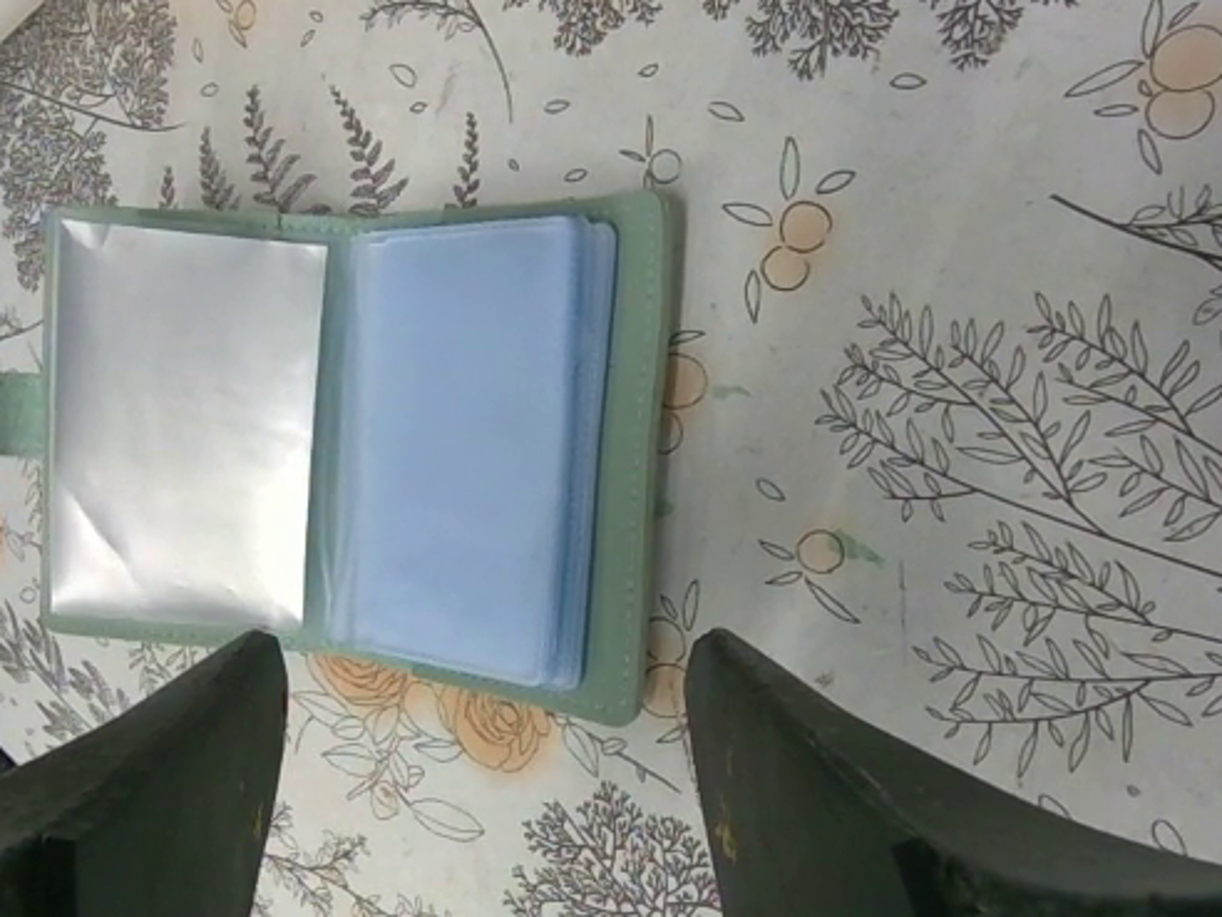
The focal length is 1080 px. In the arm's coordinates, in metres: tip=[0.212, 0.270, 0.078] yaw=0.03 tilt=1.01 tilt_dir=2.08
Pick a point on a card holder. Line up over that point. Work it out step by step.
Card holder: at (329, 242)
Where the gripper would land: (709, 607)
Gap right in the image: about -0.089 m
Gap up in the image: about 0.080 m
Image right, in the arm's axes = (cos(yaw), sin(yaw)) = (cos(0.03), sin(0.03)) = (1.000, 0.030)
Image up, in the arm's axes = (-sin(yaw), cos(yaw)) = (-0.030, 1.000)
Move = gap right * image right + gap up * image up = -0.089 * (1.000, 0.030) + 0.080 * (-0.030, 1.000) = (-0.091, 0.077) m
New position = tip + move = (0.212, 0.270) + (-0.091, 0.077) = (0.121, 0.347) m
Distance to move = sqrt((-0.091)^2 + 0.077^2) = 0.119 m
Lined up to begin with (within 0.02 m)? 0.119 >= 0.02, so no
